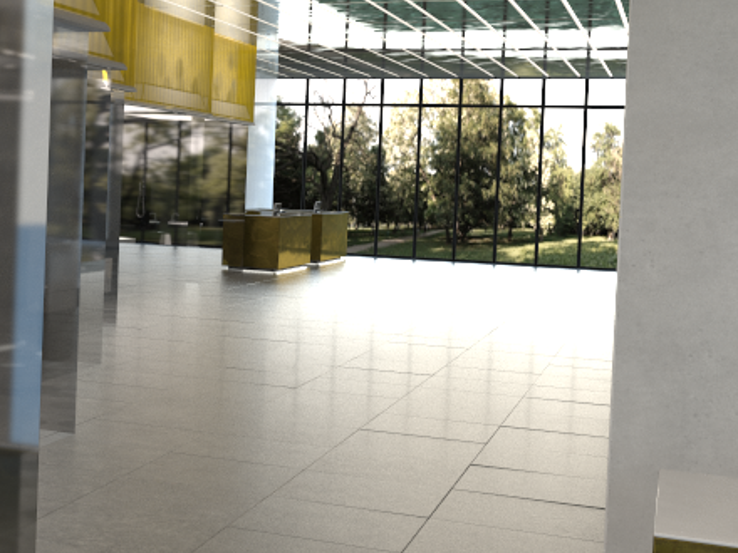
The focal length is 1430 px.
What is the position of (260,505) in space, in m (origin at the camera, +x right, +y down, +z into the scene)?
(-0.84, 1.76, 11.38)

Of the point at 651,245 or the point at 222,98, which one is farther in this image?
the point at 222,98

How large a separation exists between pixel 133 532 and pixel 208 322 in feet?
48.9

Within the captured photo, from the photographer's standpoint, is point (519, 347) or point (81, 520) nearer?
point (81, 520)

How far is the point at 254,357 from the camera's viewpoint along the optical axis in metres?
20.5

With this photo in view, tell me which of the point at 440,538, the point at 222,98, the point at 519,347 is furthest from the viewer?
the point at 222,98

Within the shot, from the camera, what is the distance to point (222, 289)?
1278 inches

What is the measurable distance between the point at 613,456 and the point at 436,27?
24.4 m

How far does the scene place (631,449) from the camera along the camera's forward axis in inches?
373

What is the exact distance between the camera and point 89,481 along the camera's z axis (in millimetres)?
11596

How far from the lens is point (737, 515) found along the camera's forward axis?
22.8ft

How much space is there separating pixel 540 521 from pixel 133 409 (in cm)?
503

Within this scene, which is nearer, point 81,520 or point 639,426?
point 639,426

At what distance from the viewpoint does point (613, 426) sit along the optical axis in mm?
9496

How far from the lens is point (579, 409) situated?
17.9 meters

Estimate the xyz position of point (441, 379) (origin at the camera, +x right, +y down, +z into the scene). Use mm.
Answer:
(827, 1315, 19689)

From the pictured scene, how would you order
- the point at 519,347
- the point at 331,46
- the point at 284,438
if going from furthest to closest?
1. the point at 331,46
2. the point at 519,347
3. the point at 284,438

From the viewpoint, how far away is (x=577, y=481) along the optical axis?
1355cm

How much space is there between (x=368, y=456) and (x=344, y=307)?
15.8 m

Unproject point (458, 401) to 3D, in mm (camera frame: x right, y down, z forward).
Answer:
(928, 1437, 17840)

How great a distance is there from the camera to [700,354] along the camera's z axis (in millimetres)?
9388

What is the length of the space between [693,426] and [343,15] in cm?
2228

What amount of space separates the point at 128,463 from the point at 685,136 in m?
5.49
